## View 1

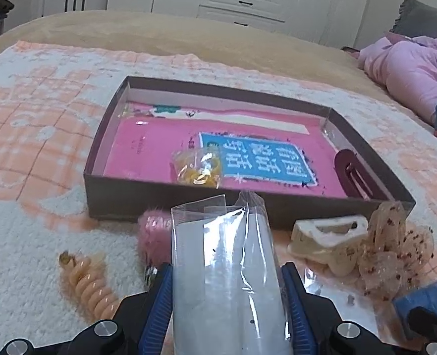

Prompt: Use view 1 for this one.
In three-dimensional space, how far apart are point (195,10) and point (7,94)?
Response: 8.0 ft

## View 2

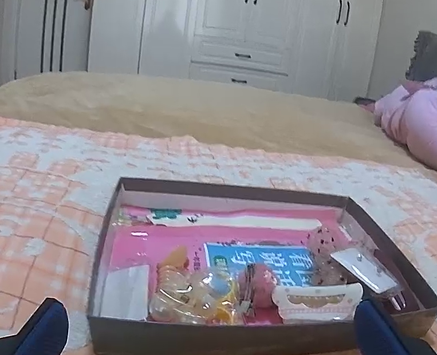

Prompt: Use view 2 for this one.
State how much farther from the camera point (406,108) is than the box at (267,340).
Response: 2.5 ft

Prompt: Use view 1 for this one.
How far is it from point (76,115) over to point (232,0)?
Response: 8.3 ft

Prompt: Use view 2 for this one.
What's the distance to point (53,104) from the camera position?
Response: 2.9 ft

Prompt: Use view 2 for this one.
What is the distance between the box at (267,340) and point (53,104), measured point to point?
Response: 2.9 ft

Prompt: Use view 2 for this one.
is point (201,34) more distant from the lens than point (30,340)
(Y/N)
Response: Y

